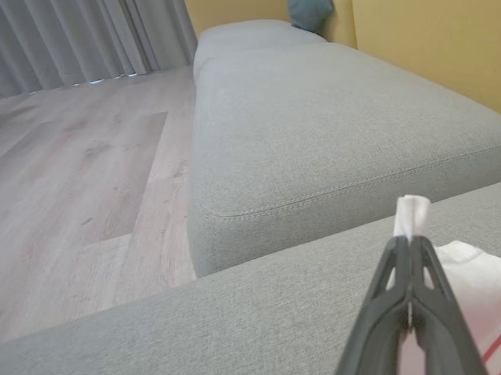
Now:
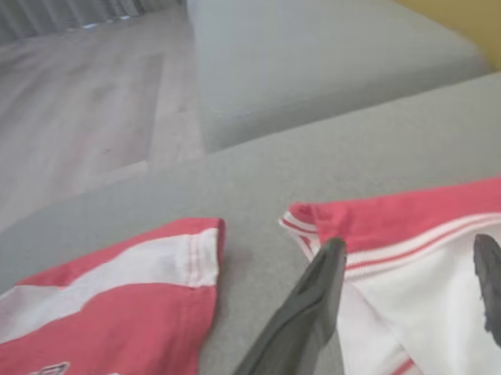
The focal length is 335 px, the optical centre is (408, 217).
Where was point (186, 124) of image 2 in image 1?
[180, 192]
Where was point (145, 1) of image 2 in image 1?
[154, 61]
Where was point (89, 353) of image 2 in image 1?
out of view
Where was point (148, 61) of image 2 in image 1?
[149, 120]
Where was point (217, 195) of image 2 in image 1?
out of view
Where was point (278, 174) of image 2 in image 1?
[293, 366]
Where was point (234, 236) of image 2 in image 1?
out of view
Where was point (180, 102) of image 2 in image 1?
[176, 166]
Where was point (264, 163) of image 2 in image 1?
[270, 335]
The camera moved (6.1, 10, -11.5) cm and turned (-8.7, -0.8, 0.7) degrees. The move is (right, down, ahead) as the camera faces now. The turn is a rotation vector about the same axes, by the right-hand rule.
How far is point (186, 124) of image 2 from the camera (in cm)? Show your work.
Same point in image 1: (180, 192)
Lens distortion: too large to triangulate
Depth: about 119.6 cm
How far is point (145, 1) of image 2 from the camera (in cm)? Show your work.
Same point in image 1: (154, 61)
Lens distortion: too large to triangulate
Depth: about 261.7 cm
